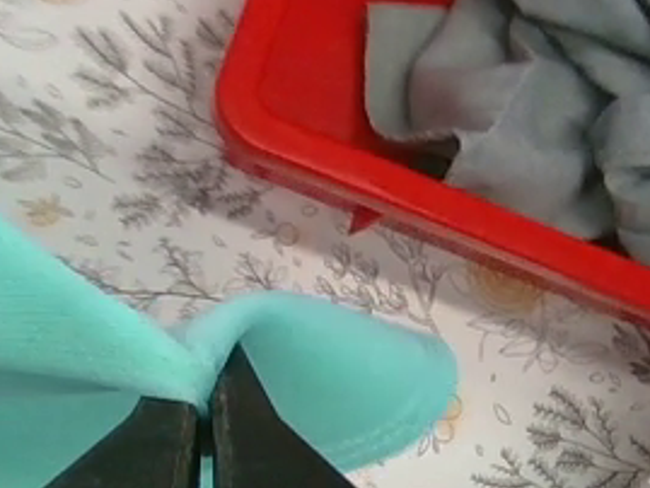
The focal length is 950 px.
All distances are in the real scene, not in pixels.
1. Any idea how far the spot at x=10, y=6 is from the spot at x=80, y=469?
Just about 31.1 cm.
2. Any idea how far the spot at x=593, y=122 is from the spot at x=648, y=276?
Just about 8.3 cm.
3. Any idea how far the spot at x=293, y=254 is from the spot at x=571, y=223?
Just about 10.9 cm.
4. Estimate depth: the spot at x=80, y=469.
The spot at x=80, y=469 sits about 9.0 cm away.
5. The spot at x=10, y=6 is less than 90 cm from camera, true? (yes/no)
yes
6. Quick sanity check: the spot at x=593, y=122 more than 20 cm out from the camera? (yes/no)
yes
